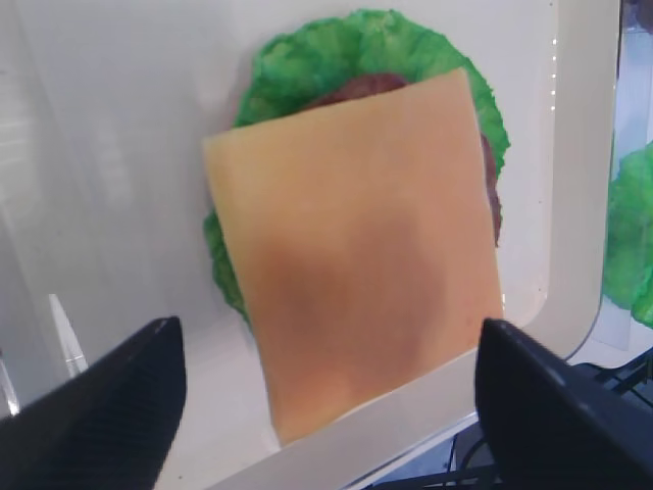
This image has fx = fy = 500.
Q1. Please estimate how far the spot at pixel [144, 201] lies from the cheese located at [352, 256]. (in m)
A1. 0.067 meters.

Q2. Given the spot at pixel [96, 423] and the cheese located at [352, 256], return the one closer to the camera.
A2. The spot at pixel [96, 423].

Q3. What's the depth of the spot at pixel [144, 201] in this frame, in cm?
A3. 15.4 centimeters.

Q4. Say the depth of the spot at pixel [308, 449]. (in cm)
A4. 20.7 centimeters.

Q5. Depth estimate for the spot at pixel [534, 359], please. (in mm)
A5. 94 millimeters.

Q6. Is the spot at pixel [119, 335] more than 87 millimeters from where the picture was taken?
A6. Yes.

